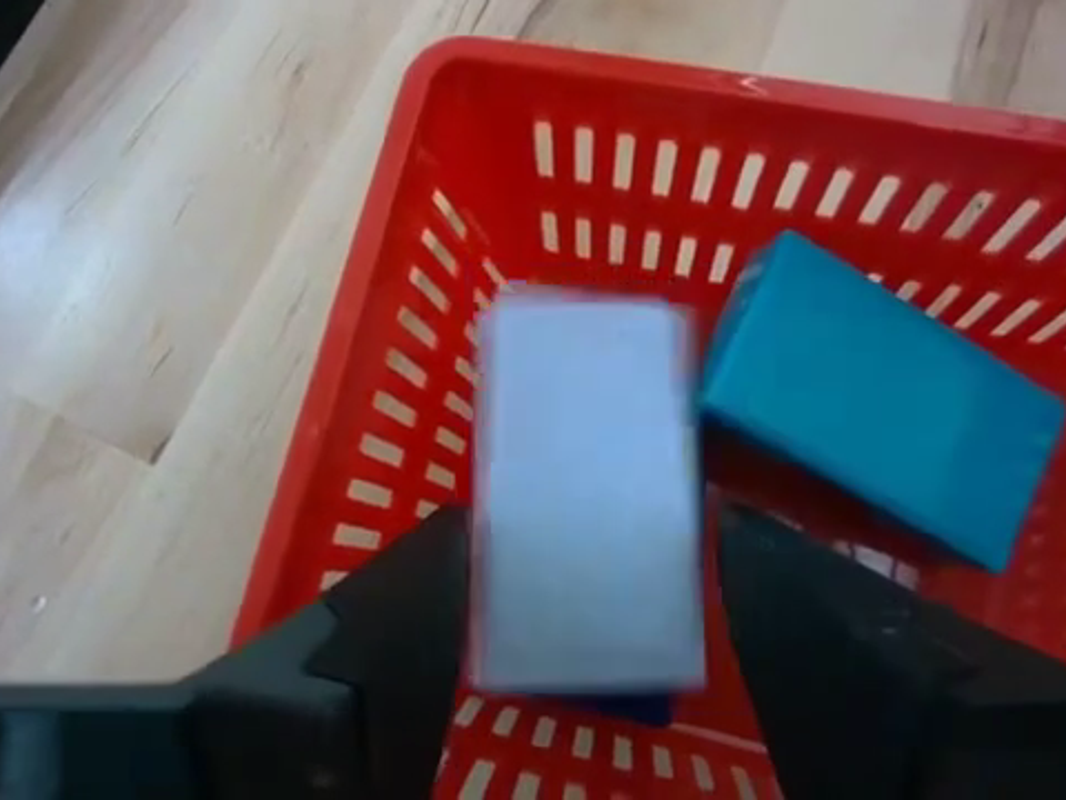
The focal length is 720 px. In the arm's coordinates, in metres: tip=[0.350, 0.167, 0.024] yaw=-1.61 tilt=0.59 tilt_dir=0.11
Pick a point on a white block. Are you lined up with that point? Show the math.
White block: pixel (589, 490)
Spot straight below the gripper: (599, 532)
Offset right in the image ≈ -0.001 m
Offset up in the image ≈ 0.005 m
Image right, in the arm's axes = (cos(yaw), sin(yaw)) = (cos(-1.61), sin(-1.61)) = (-0.039, -0.999)
Image up, in the arm's axes = (-sin(yaw), cos(yaw)) = (0.999, -0.039)
Move = offset right × image right + offset up × image up = -0.001 × (-0.039, -0.999) + 0.005 × (0.999, -0.039) = (0.005, 0.001) m
Goal = tip + move = (0.350, 0.167) + (0.005, 0.001) = (0.355, 0.168) m
Length of the move = √(0.005² + 0.001²) = 0.005 m
Lined up (within 0.02 m)? 0.005 < 0.02, so yes
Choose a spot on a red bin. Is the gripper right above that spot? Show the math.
Red bin: pixel (371, 445)
Spot straight below the gripper: (599, 532)
Offset right in the image ≈ -0.035 m
Offset up in the image ≈ 0.013 m
Image right, in the arm's axes = (cos(yaw), sin(yaw)) = (cos(-1.61), sin(-1.61)) = (-0.039, -0.999)
Image up, in the arm's axes = (-sin(yaw), cos(yaw)) = (0.999, -0.039)
Move = offset right × image right + offset up × image up = -0.035 × (-0.039, -0.999) + 0.013 × (0.999, -0.039) = (0.014, 0.034) m
Goal = tip + move = (0.350, 0.167) + (0.014, 0.034) = (0.364, 0.201) m
Length of the move = √(0.014² + 0.034²) = 0.037 m
Lined up (within 0.02 m)? 0.037 ≥ 0.02, so no
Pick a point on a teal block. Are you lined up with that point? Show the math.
Teal block: pixel (882, 401)
Spot straight below the gripper: (599, 532)
Offset right in the image ≈ 0.047 m
Offset up in the image ≈ 0.021 m
Image right, in the arm's axes = (cos(yaw), sin(yaw)) = (cos(-1.61), sin(-1.61)) = (-0.039, -0.999)
Image up, in the arm's axes = (-sin(yaw), cos(yaw)) = (0.999, -0.039)
Move = offset right × image right + offset up × image up = 0.047 × (-0.039, -0.999) + 0.021 × (0.999, -0.039) = (0.019, -0.048) m
Goal = tip + move = (0.350, 0.167) + (0.019, -0.048) = (0.369, 0.119) m
Length of the move = √(0.019² + (-0.048)²) = 0.052 m
Lined up (within 0.02 m)? 0.052 ≥ 0.02, so no
